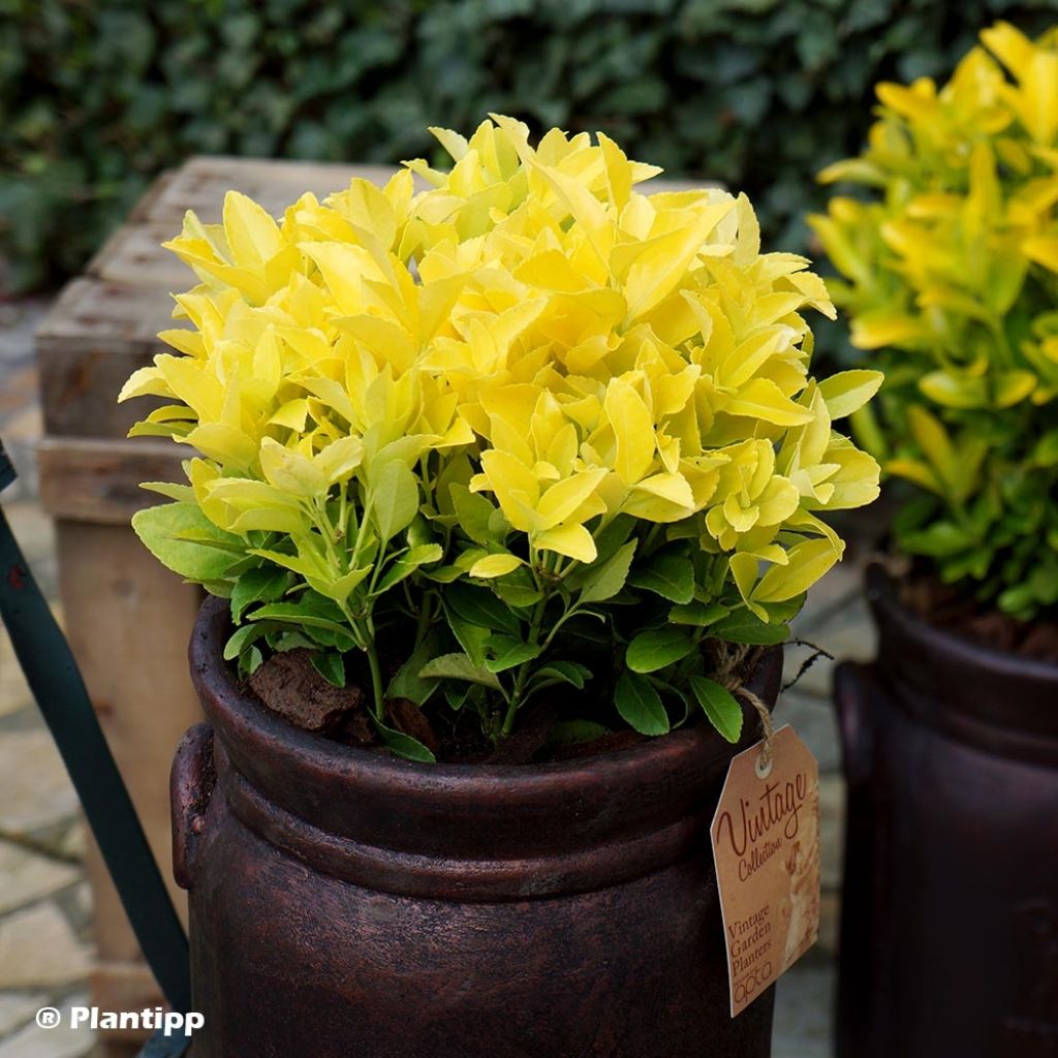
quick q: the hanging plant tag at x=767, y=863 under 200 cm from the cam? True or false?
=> true
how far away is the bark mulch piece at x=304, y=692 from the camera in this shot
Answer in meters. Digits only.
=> 0.880
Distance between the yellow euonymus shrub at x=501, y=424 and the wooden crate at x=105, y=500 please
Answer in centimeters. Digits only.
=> 57.9
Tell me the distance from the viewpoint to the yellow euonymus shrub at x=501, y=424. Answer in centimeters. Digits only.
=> 81.1
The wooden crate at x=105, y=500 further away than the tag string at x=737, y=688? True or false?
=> true
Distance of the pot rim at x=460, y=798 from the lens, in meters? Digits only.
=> 0.825
